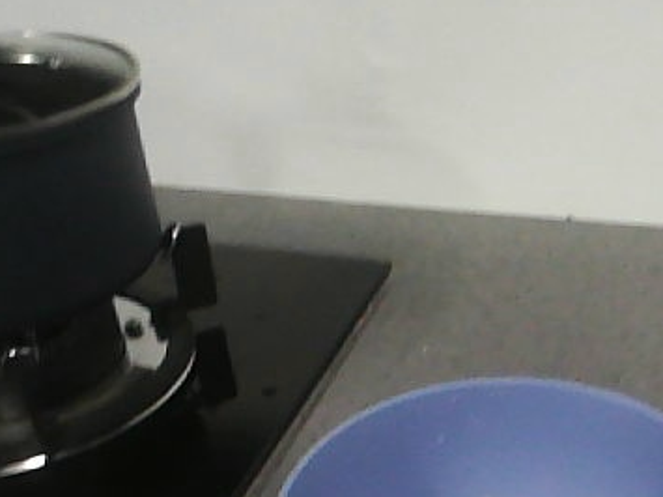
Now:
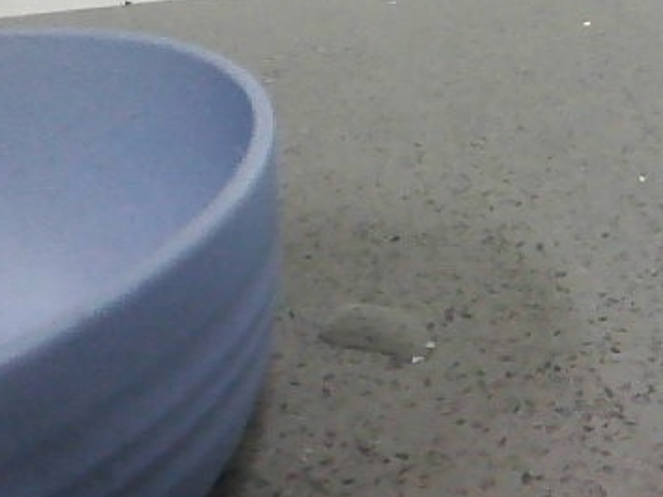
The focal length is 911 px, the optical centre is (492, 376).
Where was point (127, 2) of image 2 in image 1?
[570, 217]
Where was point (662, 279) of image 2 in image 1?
out of view
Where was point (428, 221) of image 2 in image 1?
out of view
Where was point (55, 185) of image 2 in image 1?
[596, 469]
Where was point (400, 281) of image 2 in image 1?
out of view
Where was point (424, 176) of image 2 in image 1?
out of view
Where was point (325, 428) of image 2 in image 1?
out of view
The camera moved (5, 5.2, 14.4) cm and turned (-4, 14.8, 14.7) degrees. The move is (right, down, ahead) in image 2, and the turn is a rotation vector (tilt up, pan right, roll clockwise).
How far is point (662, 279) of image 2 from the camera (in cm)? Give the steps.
In image 1: out of view, so can't triangulate
Depth by eye ≈ 24.1 cm
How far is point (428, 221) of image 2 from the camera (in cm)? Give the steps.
In image 1: out of view, so can't triangulate
Depth by eye ≈ 27.5 cm
